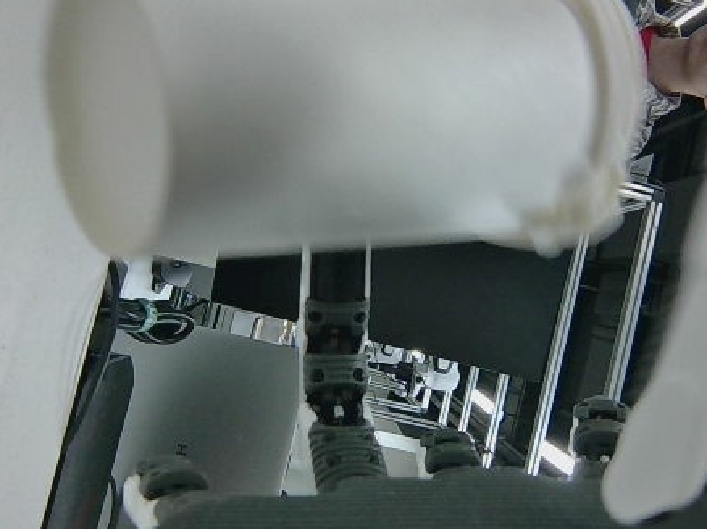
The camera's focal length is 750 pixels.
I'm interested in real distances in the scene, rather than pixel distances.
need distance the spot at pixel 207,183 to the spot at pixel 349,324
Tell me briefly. Roughly 0.074 m in a straight line.
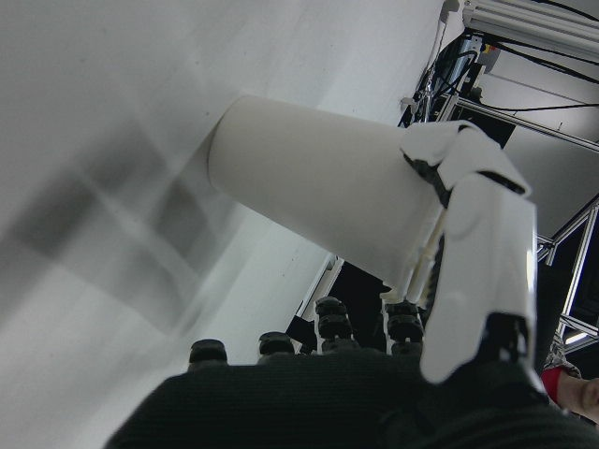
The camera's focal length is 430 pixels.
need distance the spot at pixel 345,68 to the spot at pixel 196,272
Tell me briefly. Roughly 0.196 m in a straight line.
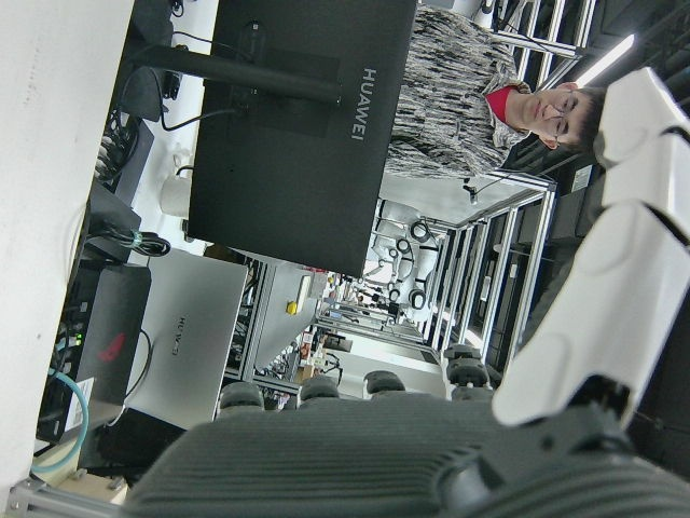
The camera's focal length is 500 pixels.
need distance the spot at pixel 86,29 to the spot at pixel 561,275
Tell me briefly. Roughly 0.593 m in a straight line.
